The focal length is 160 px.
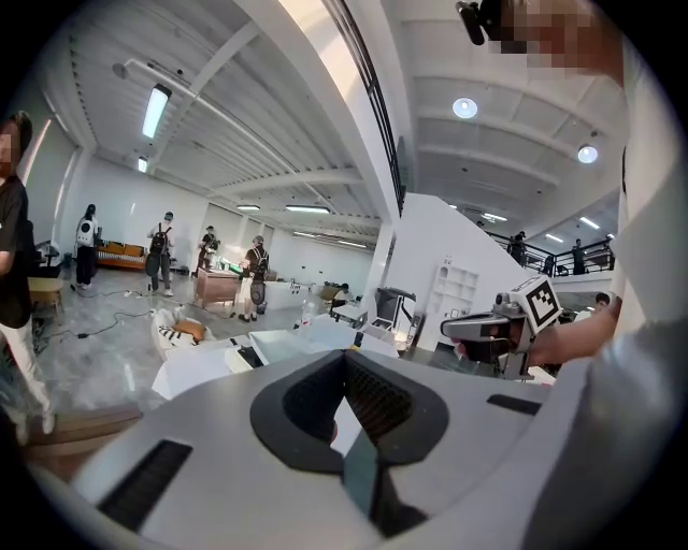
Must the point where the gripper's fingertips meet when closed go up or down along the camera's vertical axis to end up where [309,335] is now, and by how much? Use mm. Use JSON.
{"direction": "down", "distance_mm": 304}

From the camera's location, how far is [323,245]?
6.071 metres

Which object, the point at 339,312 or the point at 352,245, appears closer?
the point at 339,312

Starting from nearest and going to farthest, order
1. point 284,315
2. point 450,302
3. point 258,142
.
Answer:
point 258,142 < point 450,302 < point 284,315

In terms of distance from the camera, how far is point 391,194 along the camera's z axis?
100.49 inches

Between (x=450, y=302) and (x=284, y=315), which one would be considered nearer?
(x=450, y=302)

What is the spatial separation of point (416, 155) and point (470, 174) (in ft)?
7.807

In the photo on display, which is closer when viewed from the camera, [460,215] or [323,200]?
[323,200]

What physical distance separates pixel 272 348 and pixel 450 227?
4389 millimetres

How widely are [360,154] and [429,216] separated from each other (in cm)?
308.8

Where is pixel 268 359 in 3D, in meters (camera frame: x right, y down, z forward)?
(-0.275, 0.319, 0.518)

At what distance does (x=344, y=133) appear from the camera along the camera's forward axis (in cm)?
118.1

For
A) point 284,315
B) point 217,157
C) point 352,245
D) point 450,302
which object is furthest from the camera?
point 352,245

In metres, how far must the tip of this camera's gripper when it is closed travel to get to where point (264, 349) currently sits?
0.580

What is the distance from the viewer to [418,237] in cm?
378.7

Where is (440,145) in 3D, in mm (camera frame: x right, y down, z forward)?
(3100, -4083, 3958)

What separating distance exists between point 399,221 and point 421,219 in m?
0.594

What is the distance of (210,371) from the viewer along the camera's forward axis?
430 mm

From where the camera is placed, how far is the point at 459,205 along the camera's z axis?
6.320 m

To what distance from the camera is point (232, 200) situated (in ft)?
14.081

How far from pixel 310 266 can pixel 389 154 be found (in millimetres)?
4589

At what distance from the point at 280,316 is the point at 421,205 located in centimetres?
456.5

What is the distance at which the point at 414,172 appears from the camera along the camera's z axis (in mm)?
4688

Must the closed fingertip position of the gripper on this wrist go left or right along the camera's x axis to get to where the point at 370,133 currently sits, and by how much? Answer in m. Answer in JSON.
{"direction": "right", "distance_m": 0.255}

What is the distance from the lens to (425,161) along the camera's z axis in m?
4.927

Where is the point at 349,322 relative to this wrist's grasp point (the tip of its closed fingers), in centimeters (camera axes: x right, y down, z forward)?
(9.5, 79.6, 252.4)

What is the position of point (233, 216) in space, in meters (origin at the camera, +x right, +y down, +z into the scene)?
(-3.637, -1.849, 4.613)
